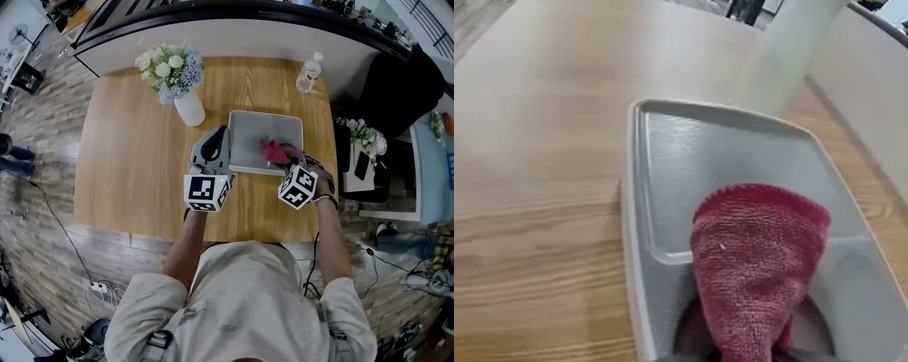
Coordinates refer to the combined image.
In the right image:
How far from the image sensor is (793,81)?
1.066 feet

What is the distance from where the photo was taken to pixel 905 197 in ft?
1.24

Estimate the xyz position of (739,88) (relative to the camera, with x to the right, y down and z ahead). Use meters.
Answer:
(0.084, -0.145, 0.371)

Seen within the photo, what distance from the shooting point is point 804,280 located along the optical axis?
87 mm

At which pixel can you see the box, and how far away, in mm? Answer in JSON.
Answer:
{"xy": [666, 169], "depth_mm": 167}

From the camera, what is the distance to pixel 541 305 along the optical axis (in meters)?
0.17

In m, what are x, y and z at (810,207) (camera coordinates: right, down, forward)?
(0.055, 0.010, 0.094)

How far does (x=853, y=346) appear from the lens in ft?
0.33

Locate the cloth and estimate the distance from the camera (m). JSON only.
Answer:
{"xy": [752, 274], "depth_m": 0.090}

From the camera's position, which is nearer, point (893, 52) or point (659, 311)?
point (659, 311)

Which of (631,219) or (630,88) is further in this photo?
(630,88)

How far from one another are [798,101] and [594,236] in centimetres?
50.1

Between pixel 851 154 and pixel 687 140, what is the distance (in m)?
0.41

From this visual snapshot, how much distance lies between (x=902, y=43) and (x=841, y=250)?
0.57 m

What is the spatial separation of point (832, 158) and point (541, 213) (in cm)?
44.1

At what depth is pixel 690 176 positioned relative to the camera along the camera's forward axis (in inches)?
6.63

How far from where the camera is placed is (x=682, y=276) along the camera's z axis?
0.12 m

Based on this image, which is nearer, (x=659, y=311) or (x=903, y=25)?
(x=659, y=311)

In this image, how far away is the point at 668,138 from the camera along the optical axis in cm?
18.8
